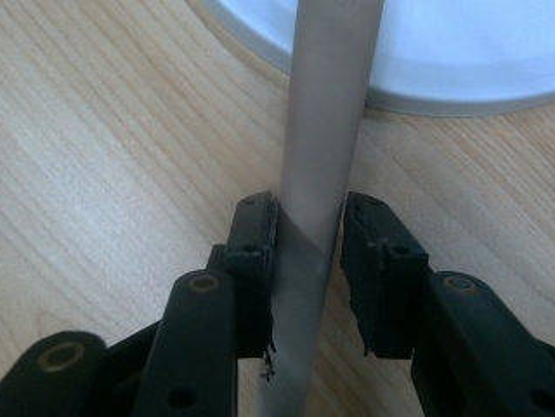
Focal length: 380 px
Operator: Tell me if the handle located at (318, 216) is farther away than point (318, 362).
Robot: Nope
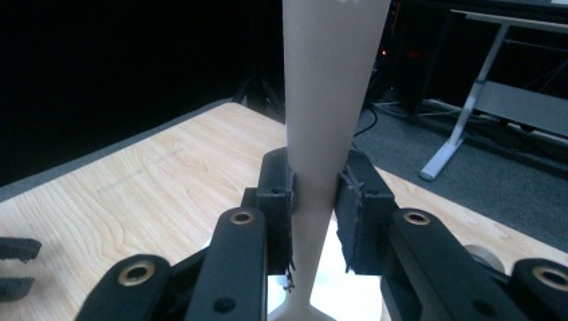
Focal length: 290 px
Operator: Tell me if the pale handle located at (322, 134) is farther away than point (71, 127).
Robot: Nope
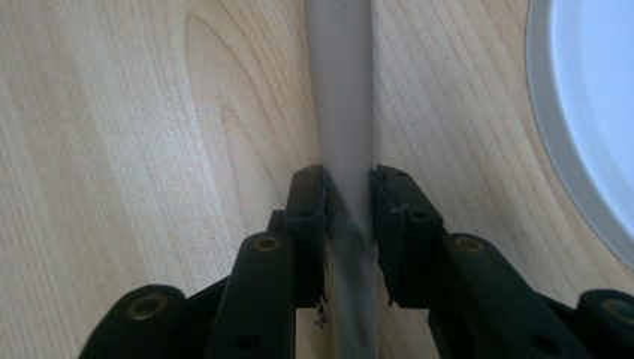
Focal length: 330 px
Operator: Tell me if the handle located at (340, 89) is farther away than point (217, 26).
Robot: Nope
